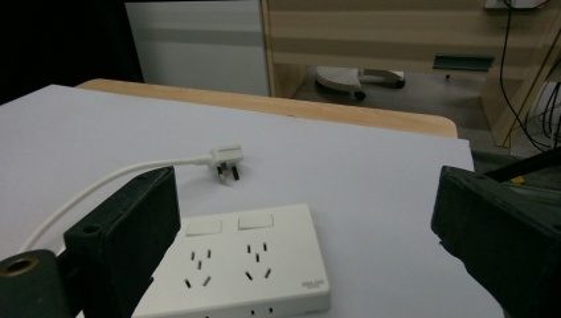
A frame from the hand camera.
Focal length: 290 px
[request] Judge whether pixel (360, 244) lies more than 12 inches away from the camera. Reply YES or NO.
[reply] NO
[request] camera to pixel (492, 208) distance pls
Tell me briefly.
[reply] Roughly 2.8 inches from the viewpoint.
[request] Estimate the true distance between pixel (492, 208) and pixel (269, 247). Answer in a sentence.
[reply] My estimate is 7.0 inches.
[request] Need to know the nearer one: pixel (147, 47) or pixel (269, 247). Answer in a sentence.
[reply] I'd say pixel (269, 247).
